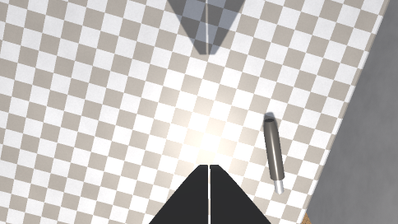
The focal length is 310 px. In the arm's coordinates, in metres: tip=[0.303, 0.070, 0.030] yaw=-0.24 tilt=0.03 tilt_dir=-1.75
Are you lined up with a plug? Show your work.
Plug: pixel (274, 154)
Going straight down, the gripper lands at: (208, 113)
Error right in the picture ≈ 0.040 m
Error up in the picture ≈ -0.023 m
Picture right, in the arm's axes = (cos(yaw), sin(yaw)) = (cos(-0.24), sin(-0.24)) = (0.971, -0.238)
Picture up, in the arm's axes = (-sin(yaw), cos(yaw)) = (0.238, 0.971)
Move = error right × picture right + error up × picture up = 0.040 × (0.971, -0.238) + (-0.023) × (0.238, 0.971) = (0.033, -0.032) m
Goal = tip + move = (0.303, 0.070) + (0.033, -0.032) = (0.336, 0.038) m
Length of the move = √(0.033² + (-0.032)²) = 0.046 m
Lined up (within 0.02 m)? 0.046 ≥ 0.02, so no
